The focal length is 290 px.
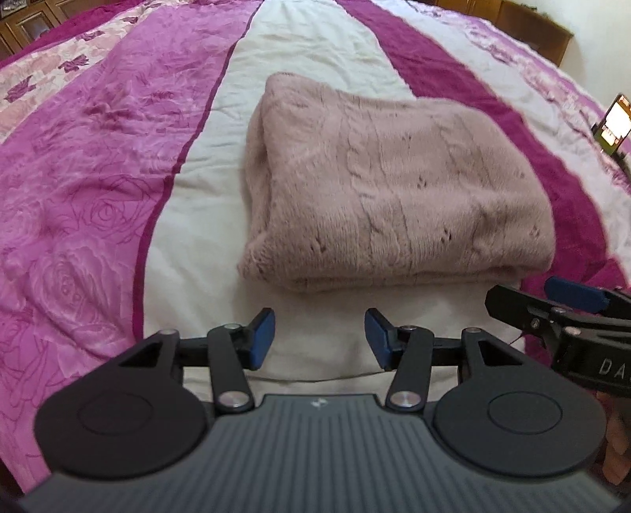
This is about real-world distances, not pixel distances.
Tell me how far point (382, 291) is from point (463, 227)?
67 mm

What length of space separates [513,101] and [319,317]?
1.717 ft

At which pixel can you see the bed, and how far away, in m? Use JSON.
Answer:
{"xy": [99, 177], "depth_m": 0.214}

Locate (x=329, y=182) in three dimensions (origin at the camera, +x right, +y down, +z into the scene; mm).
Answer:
(6, -36, 170)

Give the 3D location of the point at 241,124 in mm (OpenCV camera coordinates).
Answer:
(-82, -124, 282)

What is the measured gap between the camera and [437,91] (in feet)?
1.323

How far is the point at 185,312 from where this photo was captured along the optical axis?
0.168 meters

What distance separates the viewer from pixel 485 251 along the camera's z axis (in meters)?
0.170

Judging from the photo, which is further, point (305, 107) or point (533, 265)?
point (305, 107)

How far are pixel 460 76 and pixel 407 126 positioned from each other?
1.177 ft

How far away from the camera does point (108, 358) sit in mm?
147

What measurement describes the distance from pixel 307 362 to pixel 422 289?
92 millimetres

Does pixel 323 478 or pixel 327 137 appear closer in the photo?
pixel 323 478

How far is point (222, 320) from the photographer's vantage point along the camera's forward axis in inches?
6.78

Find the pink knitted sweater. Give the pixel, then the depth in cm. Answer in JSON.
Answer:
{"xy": [394, 181], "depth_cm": 18.7}

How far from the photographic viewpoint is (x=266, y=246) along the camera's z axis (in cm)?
14.4

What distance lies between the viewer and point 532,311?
0.364 ft

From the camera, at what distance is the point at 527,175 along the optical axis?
0.589 ft

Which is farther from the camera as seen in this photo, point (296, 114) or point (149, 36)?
point (149, 36)
